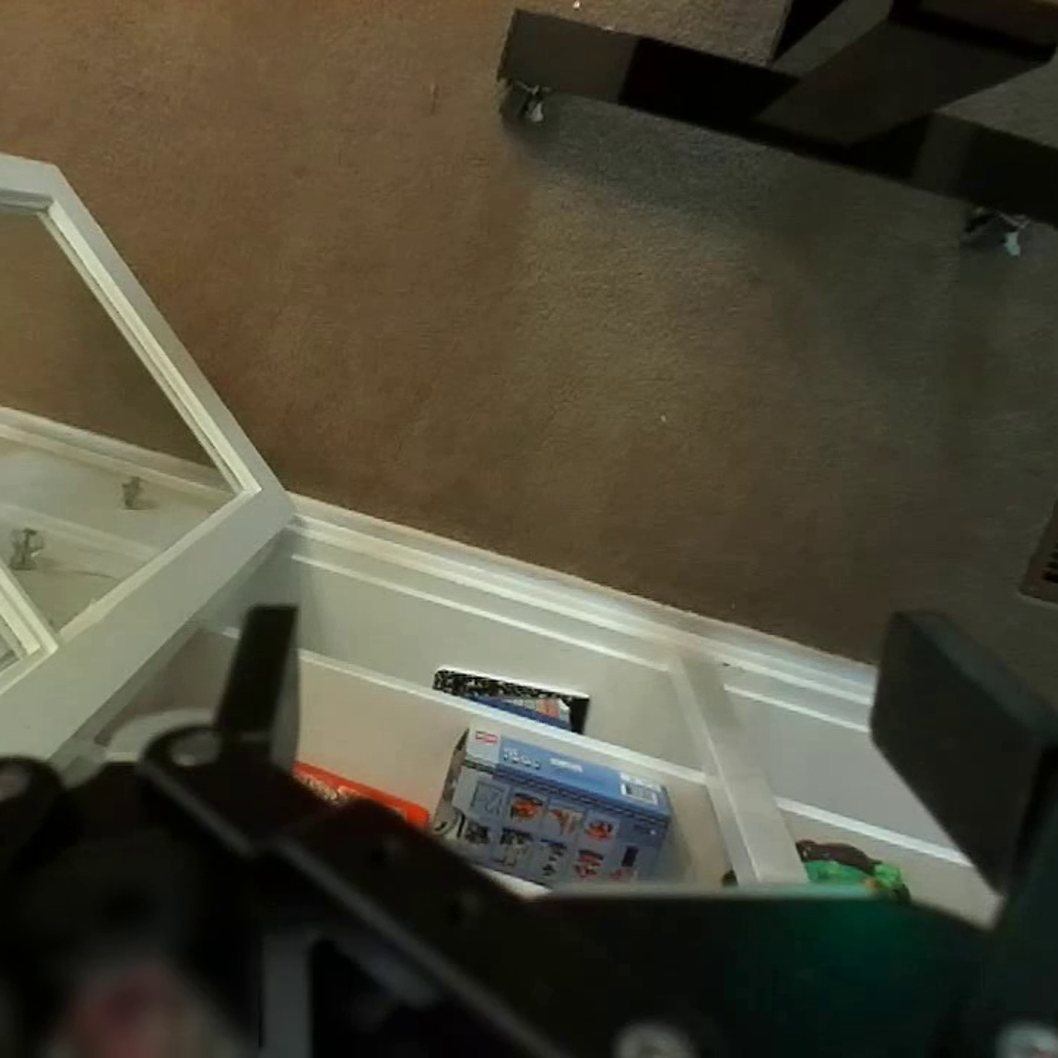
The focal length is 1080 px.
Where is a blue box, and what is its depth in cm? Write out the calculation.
Position in the image: (556, 801)
Edge pixels: (445, 785), (667, 855)
Size in the image = sqrt((667 - 445)**2 + (855 - 785)**2) = 233 px
True size ~ 20.8 cm
Depth = focal length * true size / size in the image = 1080 * 20.8 / 233 = 96.4 cm
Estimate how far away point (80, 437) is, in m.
1.403
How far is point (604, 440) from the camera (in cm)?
135.6
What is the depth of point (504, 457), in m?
1.378
